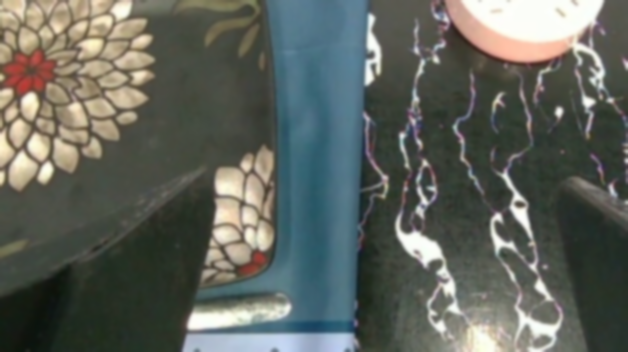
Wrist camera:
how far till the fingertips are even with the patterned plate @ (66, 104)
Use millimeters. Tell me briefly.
135 mm more.
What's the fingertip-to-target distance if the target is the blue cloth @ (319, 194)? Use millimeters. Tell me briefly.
Something like 184 mm.
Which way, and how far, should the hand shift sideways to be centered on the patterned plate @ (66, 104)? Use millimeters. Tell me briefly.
Just about 190 mm left.
